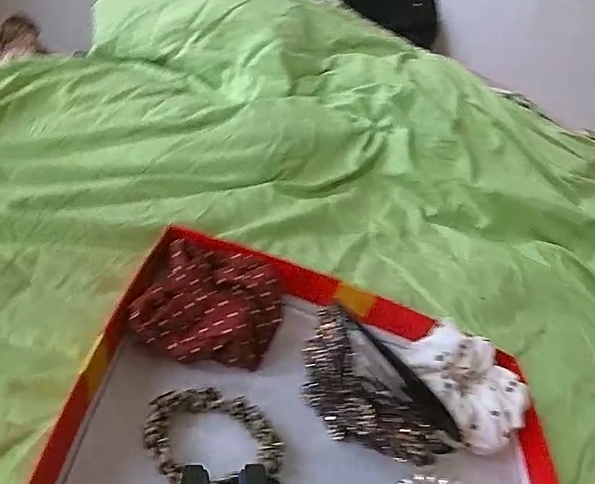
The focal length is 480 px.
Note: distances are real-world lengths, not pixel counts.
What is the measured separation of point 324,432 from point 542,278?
1.297 feet

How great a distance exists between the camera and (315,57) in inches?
22.14

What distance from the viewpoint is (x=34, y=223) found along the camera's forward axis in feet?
0.877

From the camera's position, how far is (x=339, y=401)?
0.720 ft

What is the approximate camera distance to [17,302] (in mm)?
217

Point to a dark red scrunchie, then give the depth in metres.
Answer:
[210,310], 0.228 metres

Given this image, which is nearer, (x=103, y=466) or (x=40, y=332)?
(x=103, y=466)

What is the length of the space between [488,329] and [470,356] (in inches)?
5.30

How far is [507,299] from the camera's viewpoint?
1.480 feet

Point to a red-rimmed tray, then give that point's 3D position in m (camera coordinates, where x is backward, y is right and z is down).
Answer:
[539,451], at (-0.261, 0.161, 0.122)

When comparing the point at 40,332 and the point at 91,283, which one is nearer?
the point at 40,332

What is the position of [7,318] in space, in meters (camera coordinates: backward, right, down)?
(-0.207, -0.143, 0.033)

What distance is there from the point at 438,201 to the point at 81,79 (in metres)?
0.403

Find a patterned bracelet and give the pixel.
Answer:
[210, 420]

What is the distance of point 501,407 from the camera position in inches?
10.10

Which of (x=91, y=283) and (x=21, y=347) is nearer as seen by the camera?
(x=21, y=347)

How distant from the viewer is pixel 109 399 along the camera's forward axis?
0.631 feet

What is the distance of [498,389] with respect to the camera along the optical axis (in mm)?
266

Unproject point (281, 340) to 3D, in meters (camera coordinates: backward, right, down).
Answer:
(-0.275, -0.009, 0.057)

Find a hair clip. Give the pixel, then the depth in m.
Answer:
(379, 396), 0.213 m

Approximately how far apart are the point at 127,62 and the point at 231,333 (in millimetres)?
459
